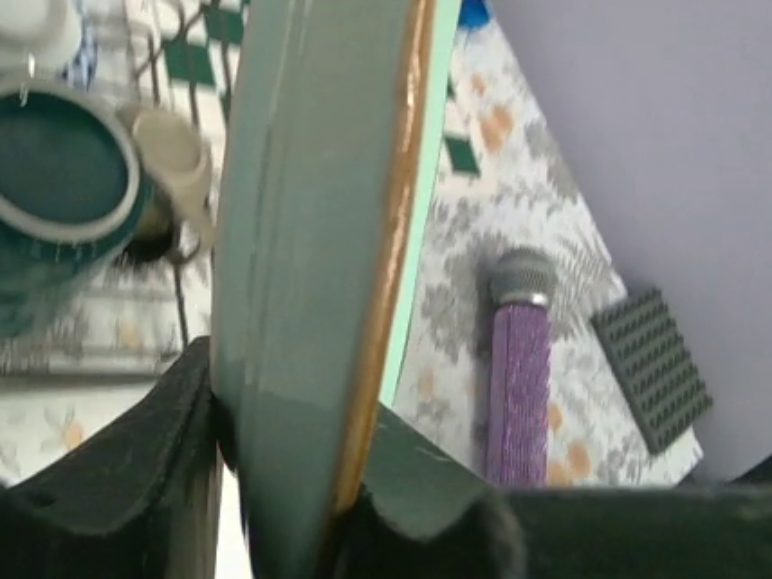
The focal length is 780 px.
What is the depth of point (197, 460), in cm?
9.7
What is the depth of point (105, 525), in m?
0.060
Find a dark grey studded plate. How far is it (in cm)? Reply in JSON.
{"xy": [648, 365], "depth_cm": 70.1}
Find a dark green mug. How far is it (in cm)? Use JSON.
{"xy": [26, 204], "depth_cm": 27.7}
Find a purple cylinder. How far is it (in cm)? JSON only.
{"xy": [518, 376], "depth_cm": 54.0}
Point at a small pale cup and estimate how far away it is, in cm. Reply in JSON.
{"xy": [179, 166], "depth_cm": 36.8}
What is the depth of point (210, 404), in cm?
11.1
